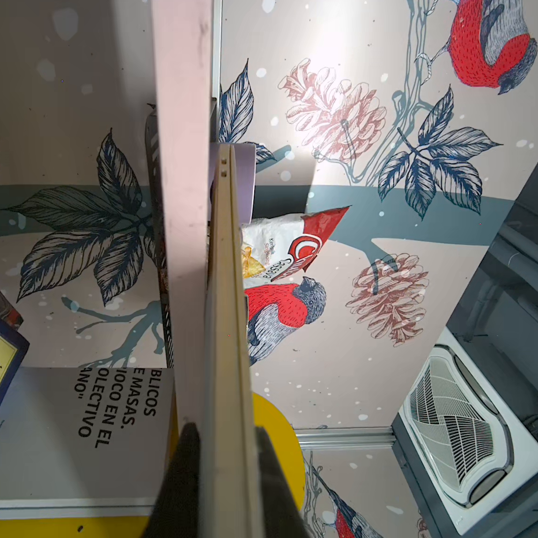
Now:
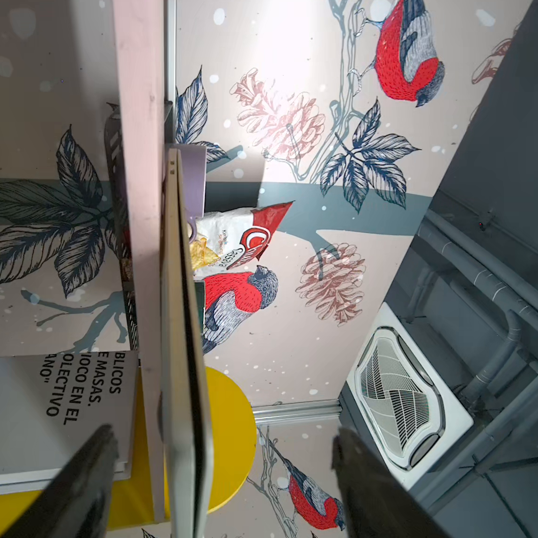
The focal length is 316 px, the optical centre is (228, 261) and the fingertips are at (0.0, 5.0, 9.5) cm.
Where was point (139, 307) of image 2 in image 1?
[173, 322]
